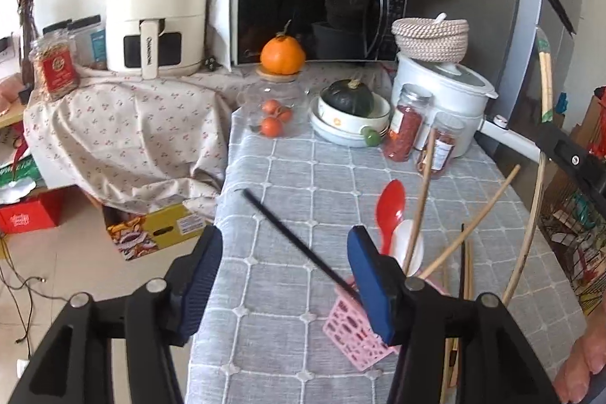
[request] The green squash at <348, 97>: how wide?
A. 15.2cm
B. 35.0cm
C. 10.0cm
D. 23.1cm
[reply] C
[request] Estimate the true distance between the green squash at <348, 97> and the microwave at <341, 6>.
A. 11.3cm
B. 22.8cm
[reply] B
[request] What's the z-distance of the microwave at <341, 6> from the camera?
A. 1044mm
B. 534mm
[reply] B
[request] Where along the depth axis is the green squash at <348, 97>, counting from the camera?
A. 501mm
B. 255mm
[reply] A
